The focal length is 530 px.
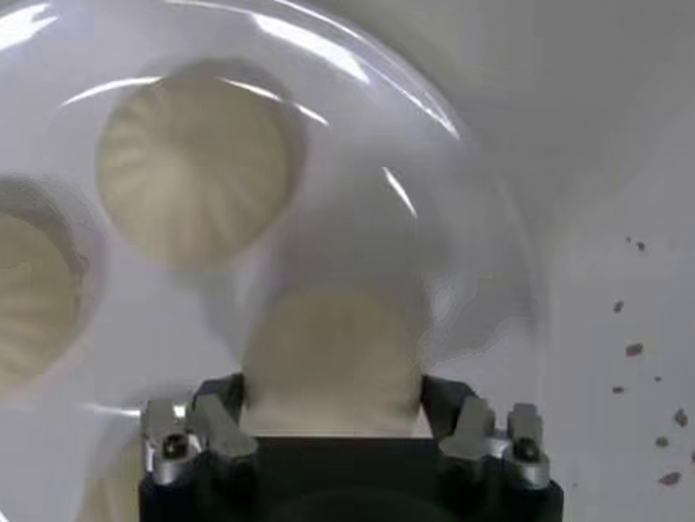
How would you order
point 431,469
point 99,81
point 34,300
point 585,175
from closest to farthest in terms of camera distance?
point 431,469, point 34,300, point 99,81, point 585,175

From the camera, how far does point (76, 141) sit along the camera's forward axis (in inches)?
9.06

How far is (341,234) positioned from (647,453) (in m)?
0.18

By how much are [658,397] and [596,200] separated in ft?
0.33

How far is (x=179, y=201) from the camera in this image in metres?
0.20

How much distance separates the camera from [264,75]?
23.2 centimetres

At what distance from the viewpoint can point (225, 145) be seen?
0.21 metres

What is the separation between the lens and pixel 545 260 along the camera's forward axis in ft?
0.87

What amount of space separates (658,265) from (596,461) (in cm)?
10.0

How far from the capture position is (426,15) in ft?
0.85

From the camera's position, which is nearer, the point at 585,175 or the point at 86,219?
the point at 86,219

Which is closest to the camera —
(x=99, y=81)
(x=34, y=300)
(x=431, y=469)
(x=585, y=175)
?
(x=431, y=469)

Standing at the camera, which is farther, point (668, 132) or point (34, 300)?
point (668, 132)

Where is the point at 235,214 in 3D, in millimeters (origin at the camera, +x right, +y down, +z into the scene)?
(-46, -19, 211)

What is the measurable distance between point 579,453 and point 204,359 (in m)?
0.19

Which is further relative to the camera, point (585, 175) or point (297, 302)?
point (585, 175)

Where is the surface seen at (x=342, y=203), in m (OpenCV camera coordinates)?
(-0.003, -0.026, 0.245)

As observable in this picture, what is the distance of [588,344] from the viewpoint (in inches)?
10.49

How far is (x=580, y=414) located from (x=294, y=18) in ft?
0.74

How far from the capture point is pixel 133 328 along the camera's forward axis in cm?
23.7

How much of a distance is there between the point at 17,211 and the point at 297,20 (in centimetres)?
15.1

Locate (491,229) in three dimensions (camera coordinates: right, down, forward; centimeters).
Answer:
(6.3, -1.4, 23.9)

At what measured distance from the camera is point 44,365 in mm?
207
